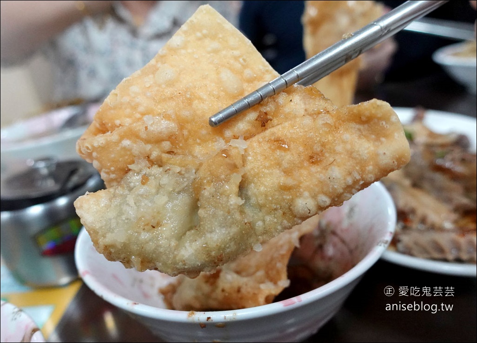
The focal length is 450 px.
- I'd like the distance from the camera to the bowl rim located at (241,312). Use centimeters.
= 15.3
- Checking: how far is the fried food piece located at (224,163) from my camera right now in centimeters?
= 14.1
- Is point (329,183) more distant from the camera than 7.3cm?
= Yes.
- How much distance separates the camera from point (220,166) in centimeters?
= 14.1
- Can you tell if point (187,260) is more than 30cm away from the camera?
= No.
